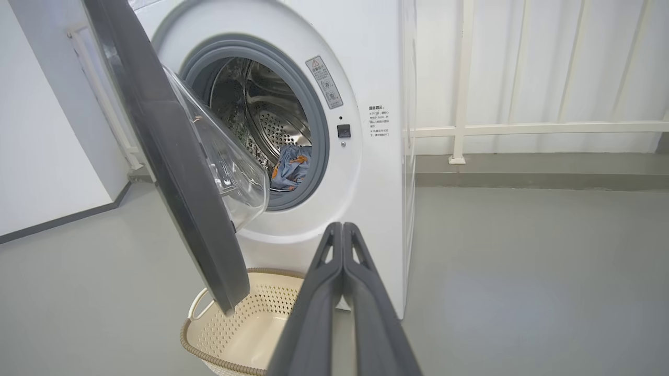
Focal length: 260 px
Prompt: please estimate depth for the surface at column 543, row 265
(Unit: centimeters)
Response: about 67.7 centimetres

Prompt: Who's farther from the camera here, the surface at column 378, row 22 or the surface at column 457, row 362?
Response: the surface at column 457, row 362

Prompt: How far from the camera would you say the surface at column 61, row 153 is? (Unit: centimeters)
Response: about 127.2 centimetres

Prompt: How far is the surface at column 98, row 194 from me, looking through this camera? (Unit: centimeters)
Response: about 138.9 centimetres

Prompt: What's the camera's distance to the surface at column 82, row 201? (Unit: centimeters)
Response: about 137.6 centimetres

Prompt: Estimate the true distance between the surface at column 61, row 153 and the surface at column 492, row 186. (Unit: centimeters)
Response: about 211.3 centimetres

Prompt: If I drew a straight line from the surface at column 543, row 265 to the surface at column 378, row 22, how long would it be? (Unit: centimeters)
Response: about 74.3 centimetres

